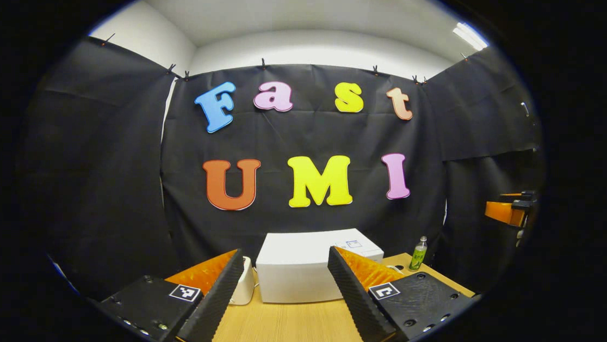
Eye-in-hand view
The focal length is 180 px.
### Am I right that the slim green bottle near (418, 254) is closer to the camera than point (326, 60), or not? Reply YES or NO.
YES

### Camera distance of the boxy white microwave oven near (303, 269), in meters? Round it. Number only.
0.41

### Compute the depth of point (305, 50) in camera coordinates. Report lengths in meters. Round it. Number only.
0.99

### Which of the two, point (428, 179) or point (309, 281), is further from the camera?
point (428, 179)

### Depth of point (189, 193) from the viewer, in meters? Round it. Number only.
0.75

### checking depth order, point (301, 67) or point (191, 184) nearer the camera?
point (191, 184)

